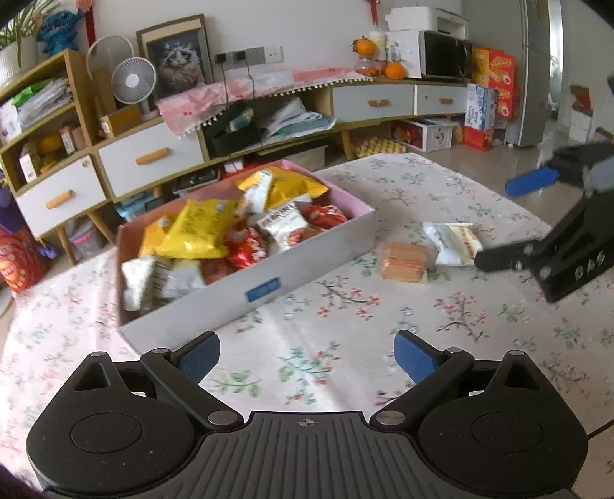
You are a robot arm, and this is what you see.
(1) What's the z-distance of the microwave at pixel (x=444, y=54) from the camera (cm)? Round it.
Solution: approx. 104 centimetres
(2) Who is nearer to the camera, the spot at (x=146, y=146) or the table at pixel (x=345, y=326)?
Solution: the table at pixel (x=345, y=326)
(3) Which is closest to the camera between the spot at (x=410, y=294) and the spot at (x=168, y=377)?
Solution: the spot at (x=168, y=377)
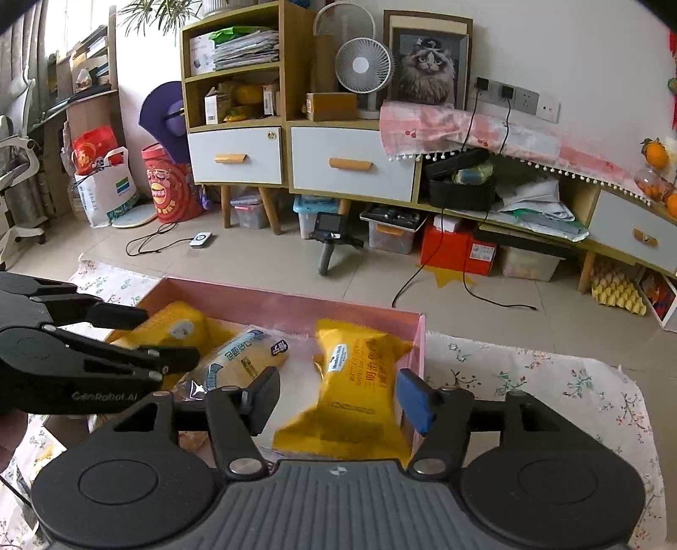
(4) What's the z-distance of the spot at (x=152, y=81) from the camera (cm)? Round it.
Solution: approx. 101 centimetres
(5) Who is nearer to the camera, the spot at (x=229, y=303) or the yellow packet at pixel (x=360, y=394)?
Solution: the yellow packet at pixel (x=360, y=394)
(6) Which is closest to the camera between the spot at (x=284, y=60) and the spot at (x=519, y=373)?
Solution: the spot at (x=519, y=373)
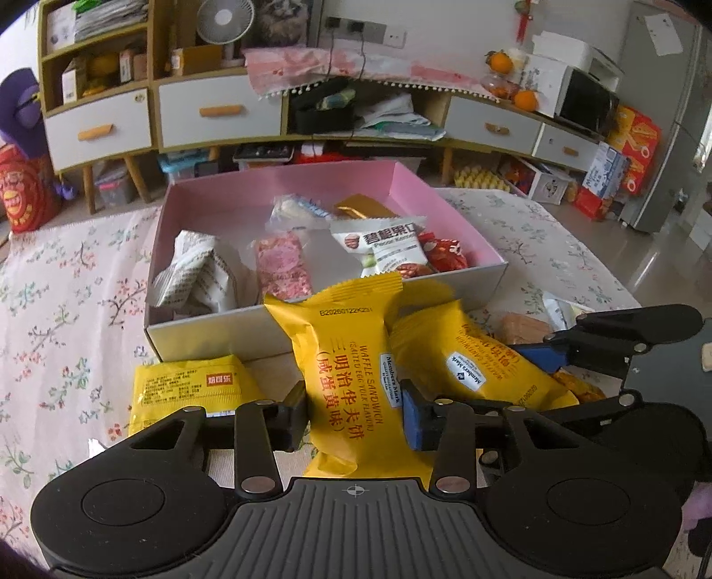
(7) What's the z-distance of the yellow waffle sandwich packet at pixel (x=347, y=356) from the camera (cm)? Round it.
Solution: approx. 14 centimetres
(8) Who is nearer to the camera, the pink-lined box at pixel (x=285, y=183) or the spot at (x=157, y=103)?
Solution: the pink-lined box at pixel (x=285, y=183)
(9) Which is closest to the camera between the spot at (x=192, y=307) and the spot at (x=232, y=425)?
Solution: the spot at (x=232, y=425)
